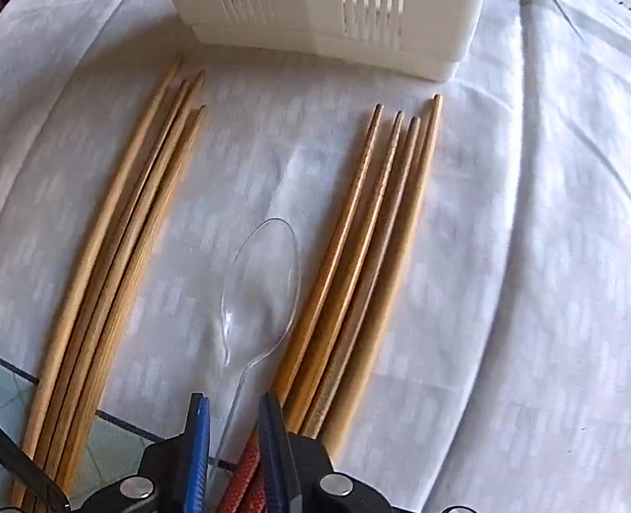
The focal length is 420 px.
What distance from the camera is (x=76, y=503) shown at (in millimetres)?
130

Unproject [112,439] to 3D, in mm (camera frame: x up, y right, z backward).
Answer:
(-73, -80, -140)

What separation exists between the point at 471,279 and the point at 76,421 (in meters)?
0.168

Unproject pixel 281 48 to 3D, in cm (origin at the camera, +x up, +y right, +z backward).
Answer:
(10.3, -1.2, -18.7)

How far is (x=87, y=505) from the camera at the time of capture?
6.0 cm

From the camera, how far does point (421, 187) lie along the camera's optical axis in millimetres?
160

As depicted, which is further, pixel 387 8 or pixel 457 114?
pixel 457 114

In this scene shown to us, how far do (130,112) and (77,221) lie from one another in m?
0.062

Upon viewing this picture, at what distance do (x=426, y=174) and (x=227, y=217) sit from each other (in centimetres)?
8.3

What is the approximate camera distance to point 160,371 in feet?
0.485

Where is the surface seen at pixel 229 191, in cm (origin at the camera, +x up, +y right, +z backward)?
(2.7, -3.5, -16.7)

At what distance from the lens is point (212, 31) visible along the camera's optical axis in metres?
0.183

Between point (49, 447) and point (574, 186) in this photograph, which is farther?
point (574, 186)

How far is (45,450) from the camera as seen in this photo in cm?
13.5

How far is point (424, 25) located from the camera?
0.145 m

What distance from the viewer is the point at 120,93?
0.189 m

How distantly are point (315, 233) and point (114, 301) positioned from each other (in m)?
0.086

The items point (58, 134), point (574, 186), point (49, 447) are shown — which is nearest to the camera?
point (49, 447)

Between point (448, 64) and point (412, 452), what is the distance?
15.8 centimetres

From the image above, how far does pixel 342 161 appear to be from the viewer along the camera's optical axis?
0.169m

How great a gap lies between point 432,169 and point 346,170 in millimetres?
36

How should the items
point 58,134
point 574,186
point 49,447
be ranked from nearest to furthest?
point 49,447 → point 574,186 → point 58,134
